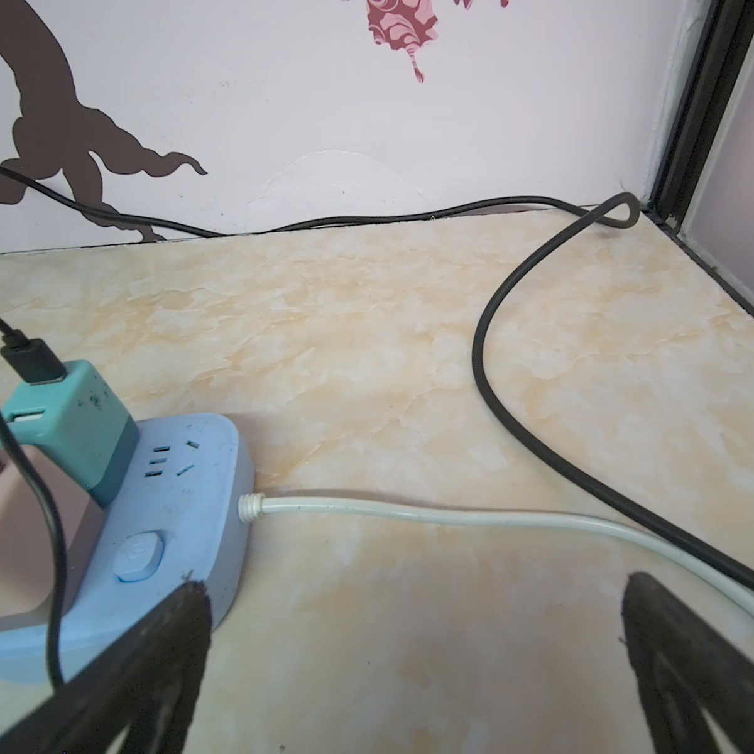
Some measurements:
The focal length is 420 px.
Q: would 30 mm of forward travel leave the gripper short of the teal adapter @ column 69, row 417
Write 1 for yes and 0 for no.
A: 1
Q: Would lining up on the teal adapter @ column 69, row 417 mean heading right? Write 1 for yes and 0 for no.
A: 0
